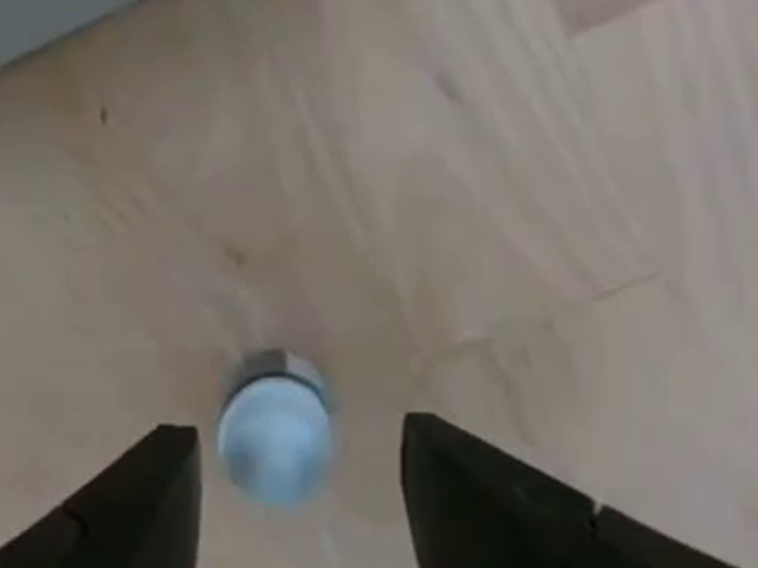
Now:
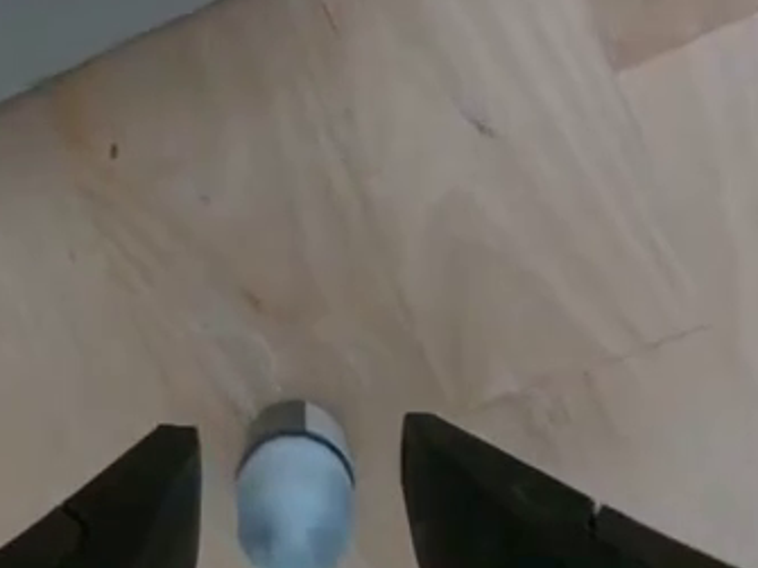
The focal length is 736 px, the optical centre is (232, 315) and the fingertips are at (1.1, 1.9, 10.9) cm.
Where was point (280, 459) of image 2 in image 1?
[263, 398]
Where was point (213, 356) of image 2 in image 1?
[199, 308]
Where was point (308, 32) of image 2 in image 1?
[287, 1]
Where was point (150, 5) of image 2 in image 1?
out of view
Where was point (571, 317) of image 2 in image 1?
[532, 268]
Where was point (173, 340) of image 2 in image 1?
[161, 293]
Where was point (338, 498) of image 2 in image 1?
[317, 433]
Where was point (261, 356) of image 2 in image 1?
[244, 306]
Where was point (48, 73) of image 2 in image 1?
[42, 40]
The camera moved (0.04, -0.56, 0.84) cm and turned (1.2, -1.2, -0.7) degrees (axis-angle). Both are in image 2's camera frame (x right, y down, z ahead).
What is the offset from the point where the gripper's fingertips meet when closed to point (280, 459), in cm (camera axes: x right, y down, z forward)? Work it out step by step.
In image 1: (263, 398)
Lens distortion: small
Without the rotation = (263, 398) rotated by (-1.2, 1.2, 0.7) degrees = (277, 414)
Parallax in y = 414 - 459 = -45 px
Pixels from centre = 414 - 315 = 99 px
Depth = (focal length · move down - pixels from centre · move ahead) / parallax = (736 · (-0.56) - 99 · 0.84) / (-45) = (-412.16 - 83.16) / (-45) = -495.32 / (-45) = 11.0 cm
Right of the camera = (x - centre x) · depth / focal length = (280 - 232) · 11.0 / 736 = 0.7 cm
Down from the camera = (y - centre y) · depth / focal length = (459 - 315) · 11.0 / 736 = 2.2 cm
From the fingertips = (right, down, depth) - fingertips = (0.7, 2.2, 11.0) - (1.1, 1.9, 10.9) = (-0.4, 0.3, 0.1) cm
Between the fingers? yes
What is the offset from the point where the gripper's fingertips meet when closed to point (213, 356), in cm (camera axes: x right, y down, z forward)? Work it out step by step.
In image 1: (199, 308)
Lens distortion: small
Without the rotation = (199, 308) rotated by (-1.2, 1.2, 0.7) degrees = (214, 323)
Parallax in y = 323 - 356 = -33 px
Pixels from centre = 323 - 315 = 8 px
Depth = (focal length · move down - pixels from centre · move ahead) / parallax = (736 · (-0.56) - 8 · 0.84) / (-33) = (-412.16 - 6.72) / (-33) = -418.88 / (-33) = 12.7 cm
Right of the camera = (x - centre x) · depth / focal length = (213 - 232) · 12.7 / 736 = -0.3 cm
Down from the camera = (y - centre y) · depth / focal length = (356 - 315) · 12.7 / 736 = 0.7 cm
From the fingertips = (right, down, depth) - fingertips = (-0.3, 0.7, 12.7) - (1.1, 1.9, 10.9) = (-1.4, -1.2, 1.8) cm
Between the fingers? no
